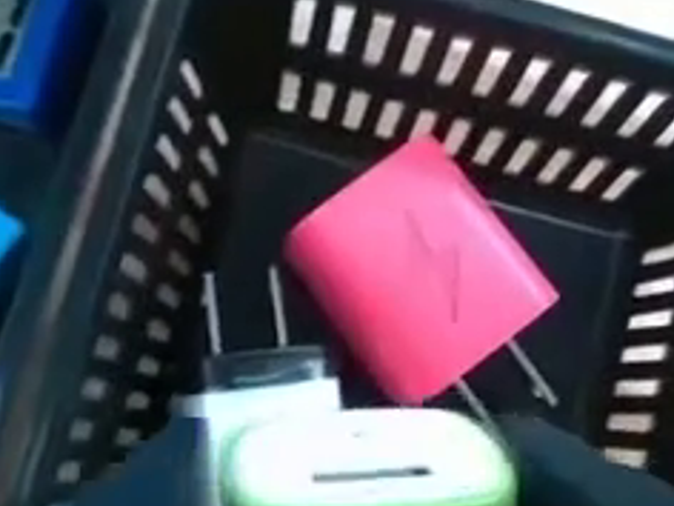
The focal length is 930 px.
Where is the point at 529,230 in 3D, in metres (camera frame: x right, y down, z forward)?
(0.041, -0.005, 0.200)

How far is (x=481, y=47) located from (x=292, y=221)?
0.056 meters

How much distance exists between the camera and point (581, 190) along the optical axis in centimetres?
19.6

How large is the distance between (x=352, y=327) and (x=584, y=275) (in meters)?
0.062

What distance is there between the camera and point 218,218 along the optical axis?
7.55 inches

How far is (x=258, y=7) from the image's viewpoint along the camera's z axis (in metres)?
0.162

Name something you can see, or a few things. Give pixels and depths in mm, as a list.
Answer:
- pink block (421,267): 161 mm

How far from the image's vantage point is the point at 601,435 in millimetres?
191

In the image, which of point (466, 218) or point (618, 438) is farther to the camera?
point (618, 438)

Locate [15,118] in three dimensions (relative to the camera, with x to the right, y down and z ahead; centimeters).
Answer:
(-6.4, -2.7, 18.2)

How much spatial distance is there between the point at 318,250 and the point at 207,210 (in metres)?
0.032

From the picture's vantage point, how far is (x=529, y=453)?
9.6 centimetres

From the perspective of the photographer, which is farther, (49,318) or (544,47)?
(544,47)

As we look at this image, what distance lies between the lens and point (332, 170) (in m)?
0.199

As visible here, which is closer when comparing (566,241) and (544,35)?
(544,35)

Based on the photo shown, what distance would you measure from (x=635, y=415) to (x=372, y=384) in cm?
5.4

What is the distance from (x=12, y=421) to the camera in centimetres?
13.4

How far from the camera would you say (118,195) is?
14.0 centimetres
